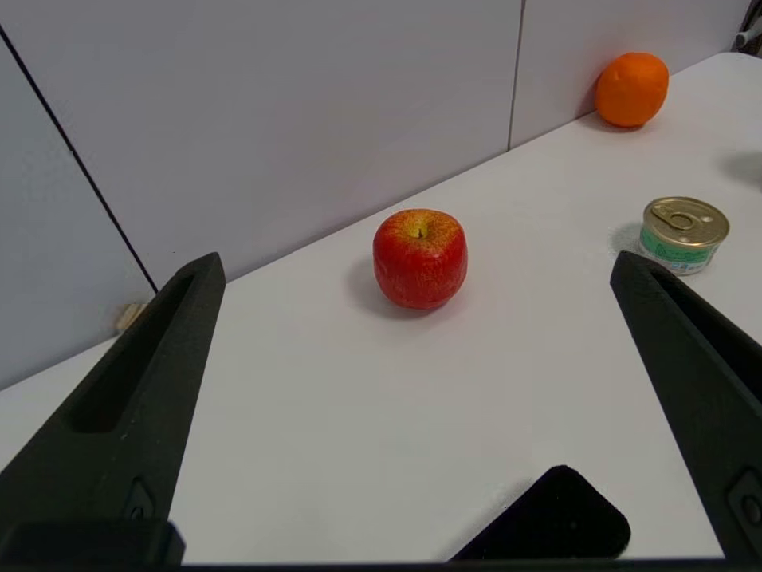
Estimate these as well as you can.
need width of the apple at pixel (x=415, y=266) around 7.4 cm
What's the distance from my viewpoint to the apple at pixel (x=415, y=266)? around 39.5 cm
